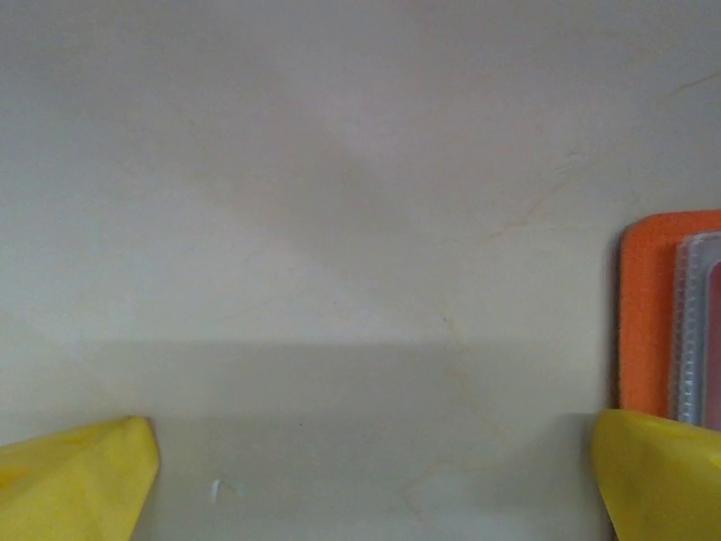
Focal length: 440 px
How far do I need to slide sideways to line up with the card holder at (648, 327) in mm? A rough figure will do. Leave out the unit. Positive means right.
59
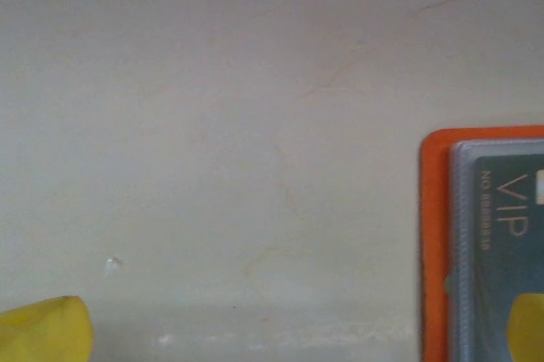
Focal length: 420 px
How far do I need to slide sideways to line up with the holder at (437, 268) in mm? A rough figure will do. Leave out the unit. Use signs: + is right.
46
